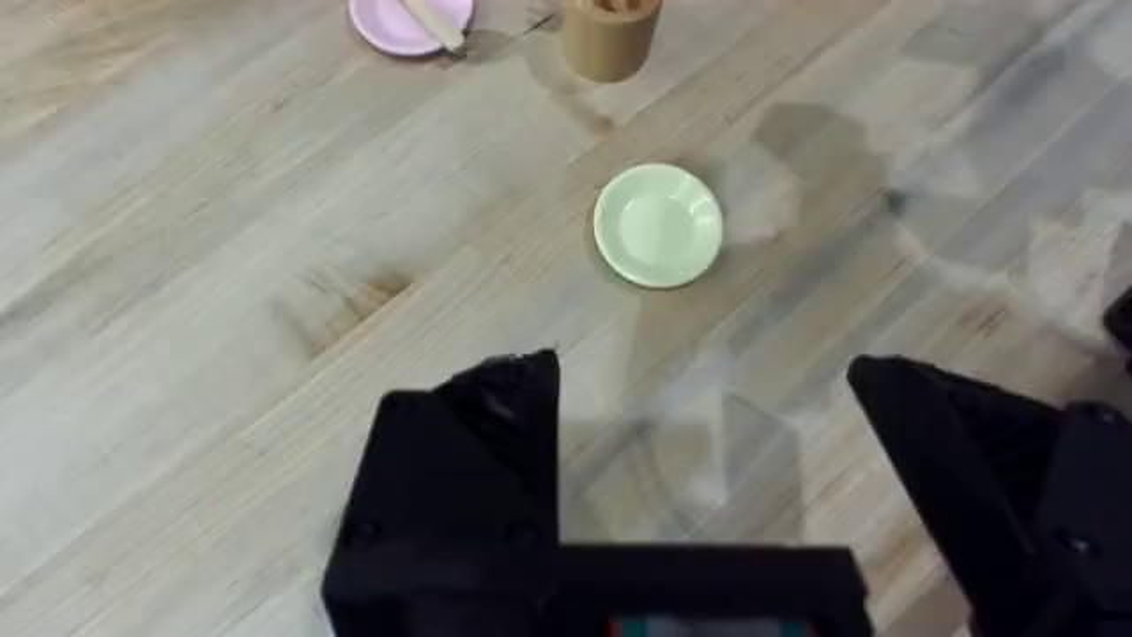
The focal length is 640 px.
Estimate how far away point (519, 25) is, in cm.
43.0
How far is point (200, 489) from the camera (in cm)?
35.5
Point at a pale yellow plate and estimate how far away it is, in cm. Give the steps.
Location: (658, 214)
Edges: (595, 226), (722, 226)
Span in pixels = 722 - 595 = 127 px
Actual span ≈ 7.8 cm
Depth = focal length · actual span / span in pixels = 640 · 7.8 / 127 = 39.3 cm
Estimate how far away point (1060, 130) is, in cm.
43.3
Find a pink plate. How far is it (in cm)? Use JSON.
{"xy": [386, 25], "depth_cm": 41.9}
